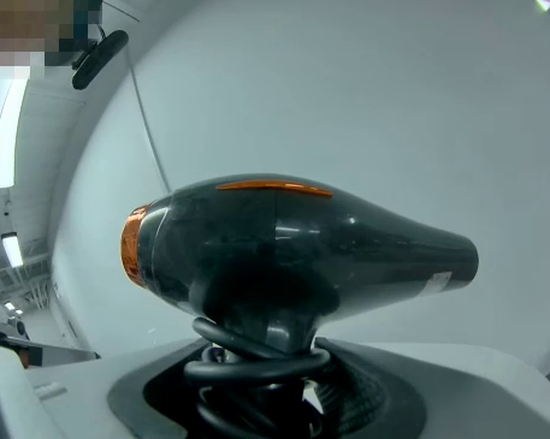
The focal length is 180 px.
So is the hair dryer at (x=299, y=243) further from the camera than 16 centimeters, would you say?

no

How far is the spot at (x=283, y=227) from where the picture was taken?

Roughly 7.3 centimeters from the viewpoint.

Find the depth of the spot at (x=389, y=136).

Roughly 39.6 centimeters.

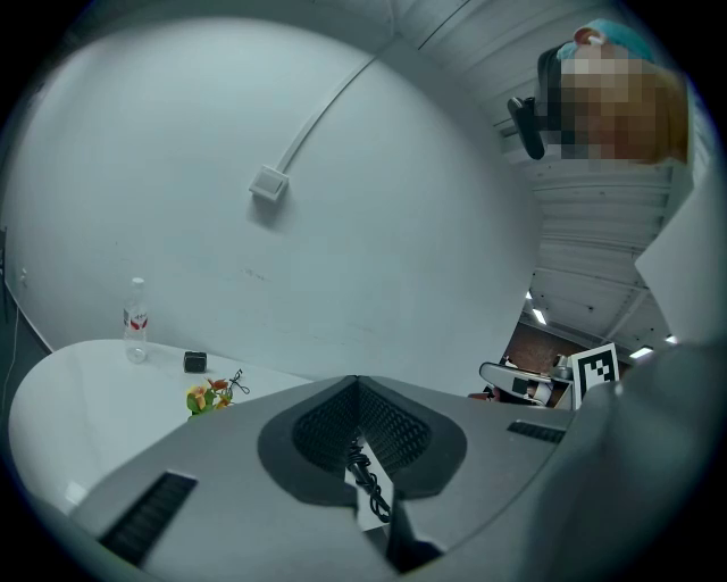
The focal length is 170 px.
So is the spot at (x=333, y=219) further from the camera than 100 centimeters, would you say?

no

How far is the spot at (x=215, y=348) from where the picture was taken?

Roughly 47.0 centimeters from the viewpoint.

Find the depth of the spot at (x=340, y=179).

Roughly 50.8 centimeters.

